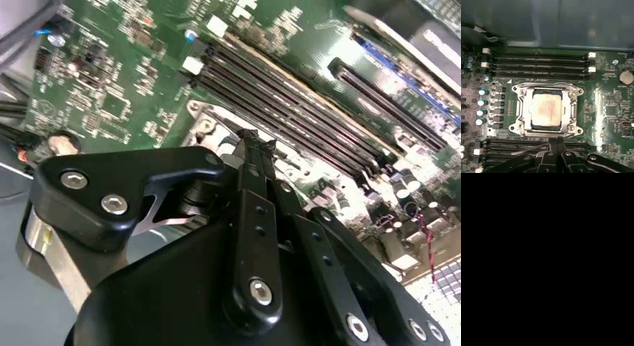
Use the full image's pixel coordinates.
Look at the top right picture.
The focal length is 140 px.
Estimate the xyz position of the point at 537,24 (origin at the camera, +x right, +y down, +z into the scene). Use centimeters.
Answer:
(-1.1, -6.9, 15.9)

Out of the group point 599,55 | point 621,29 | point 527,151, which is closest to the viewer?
point 621,29

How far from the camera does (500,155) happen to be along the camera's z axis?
0.193 meters

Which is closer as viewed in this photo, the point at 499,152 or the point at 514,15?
the point at 514,15

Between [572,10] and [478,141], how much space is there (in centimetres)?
18.7

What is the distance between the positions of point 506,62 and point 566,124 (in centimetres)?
12.3

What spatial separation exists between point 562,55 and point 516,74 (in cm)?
7.3

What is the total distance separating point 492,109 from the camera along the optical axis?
203 mm

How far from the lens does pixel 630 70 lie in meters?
0.209

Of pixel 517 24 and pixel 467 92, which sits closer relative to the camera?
pixel 517 24

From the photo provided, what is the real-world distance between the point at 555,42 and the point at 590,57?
0.053m

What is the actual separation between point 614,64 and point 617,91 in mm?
41

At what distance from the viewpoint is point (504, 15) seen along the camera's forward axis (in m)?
0.147

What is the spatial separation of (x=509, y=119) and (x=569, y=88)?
95 millimetres

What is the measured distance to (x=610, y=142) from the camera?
198 millimetres

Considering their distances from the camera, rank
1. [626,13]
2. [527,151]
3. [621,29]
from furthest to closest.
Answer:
1. [527,151]
2. [621,29]
3. [626,13]

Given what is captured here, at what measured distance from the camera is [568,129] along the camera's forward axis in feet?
0.638

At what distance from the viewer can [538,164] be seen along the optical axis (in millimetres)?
104

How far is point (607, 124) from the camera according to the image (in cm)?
20.1

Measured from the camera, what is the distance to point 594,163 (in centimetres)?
10.0

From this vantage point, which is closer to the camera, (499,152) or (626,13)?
(626,13)

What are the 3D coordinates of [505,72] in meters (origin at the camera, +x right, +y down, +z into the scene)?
(-0.062, -0.020, 0.209)

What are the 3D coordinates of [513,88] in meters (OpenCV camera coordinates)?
(-0.049, 0.003, 0.208)
